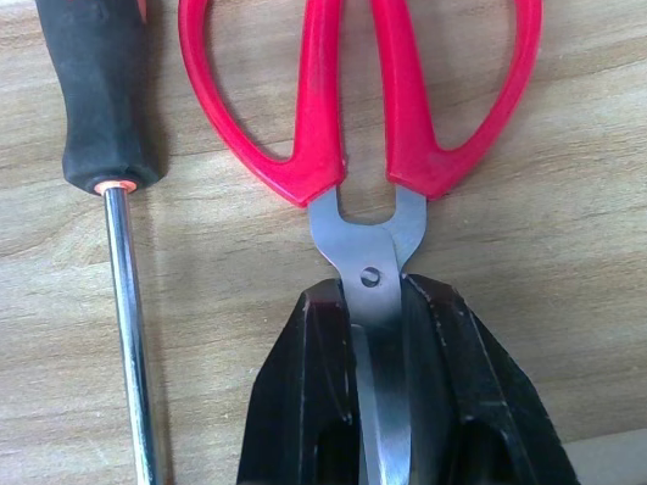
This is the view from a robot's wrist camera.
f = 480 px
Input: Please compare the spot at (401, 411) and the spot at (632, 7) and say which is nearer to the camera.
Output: the spot at (401, 411)
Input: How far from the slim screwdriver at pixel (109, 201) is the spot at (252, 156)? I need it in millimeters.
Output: around 34 mm
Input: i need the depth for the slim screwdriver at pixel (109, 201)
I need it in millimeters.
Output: around 109 mm
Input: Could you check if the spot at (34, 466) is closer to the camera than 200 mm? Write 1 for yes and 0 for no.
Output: 1
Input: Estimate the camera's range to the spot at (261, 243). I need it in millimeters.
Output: around 113 mm
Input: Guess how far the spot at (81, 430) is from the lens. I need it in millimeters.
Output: around 107 mm
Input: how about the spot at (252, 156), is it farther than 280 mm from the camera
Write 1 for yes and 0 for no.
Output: 0
